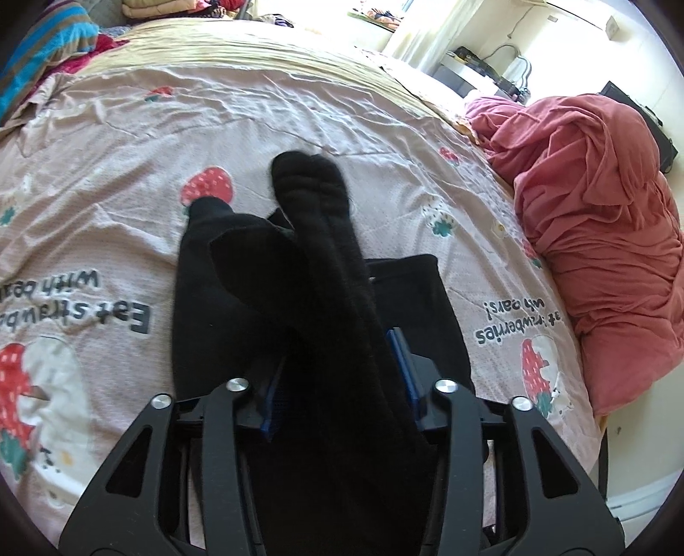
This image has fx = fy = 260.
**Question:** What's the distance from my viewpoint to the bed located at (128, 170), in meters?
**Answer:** Close to 0.189 meters.

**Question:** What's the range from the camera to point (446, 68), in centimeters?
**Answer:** The depth is 200.3 centimeters.

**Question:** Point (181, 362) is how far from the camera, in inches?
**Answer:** Around 5.3 inches.

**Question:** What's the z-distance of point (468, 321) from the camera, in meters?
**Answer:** Close to 0.270 meters.

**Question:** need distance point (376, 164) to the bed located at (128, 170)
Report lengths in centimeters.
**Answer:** Straight line: 32.0 centimeters.

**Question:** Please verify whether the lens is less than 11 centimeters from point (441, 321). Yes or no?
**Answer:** No

